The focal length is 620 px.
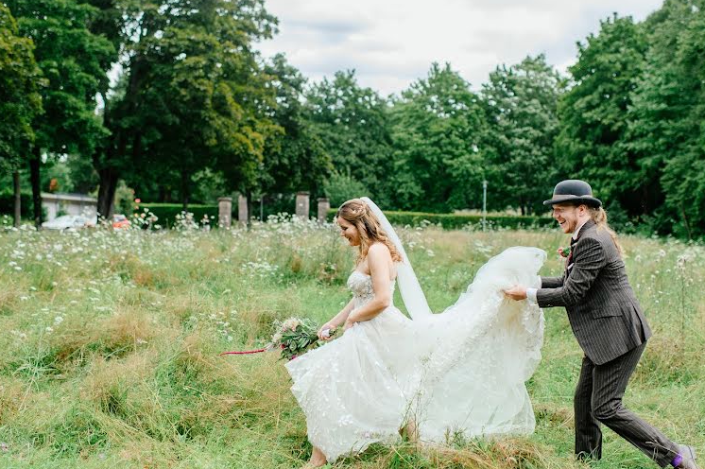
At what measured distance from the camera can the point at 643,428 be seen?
164 inches

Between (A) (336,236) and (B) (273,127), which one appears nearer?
(A) (336,236)

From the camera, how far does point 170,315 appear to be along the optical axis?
25.6 feet

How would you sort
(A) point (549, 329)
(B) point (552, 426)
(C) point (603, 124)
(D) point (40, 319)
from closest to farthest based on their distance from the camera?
1. (B) point (552, 426)
2. (D) point (40, 319)
3. (A) point (549, 329)
4. (C) point (603, 124)

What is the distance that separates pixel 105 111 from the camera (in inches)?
1065

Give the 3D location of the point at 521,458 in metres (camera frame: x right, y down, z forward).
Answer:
(1.22, 1.61, 4.47)

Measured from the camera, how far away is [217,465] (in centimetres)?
447

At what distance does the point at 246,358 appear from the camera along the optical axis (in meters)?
6.52

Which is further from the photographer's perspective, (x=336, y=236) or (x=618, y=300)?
(x=336, y=236)

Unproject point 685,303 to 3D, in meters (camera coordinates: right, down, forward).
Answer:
(4.44, 0.93, 8.20)

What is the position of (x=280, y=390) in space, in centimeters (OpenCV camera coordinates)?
(-65, 140, 565)

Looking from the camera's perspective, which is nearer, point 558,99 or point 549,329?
point 549,329

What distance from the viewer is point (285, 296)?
9082 millimetres

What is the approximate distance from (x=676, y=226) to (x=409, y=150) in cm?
2167

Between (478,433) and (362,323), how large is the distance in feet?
3.87

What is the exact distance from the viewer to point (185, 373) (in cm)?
595

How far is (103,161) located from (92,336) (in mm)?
22740

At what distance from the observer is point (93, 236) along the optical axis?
451 inches

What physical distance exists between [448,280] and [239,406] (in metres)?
6.54

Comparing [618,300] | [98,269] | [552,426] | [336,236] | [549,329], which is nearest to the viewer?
[618,300]

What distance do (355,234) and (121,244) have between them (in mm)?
7566

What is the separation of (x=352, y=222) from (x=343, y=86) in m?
46.6

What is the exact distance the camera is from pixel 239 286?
9766 millimetres
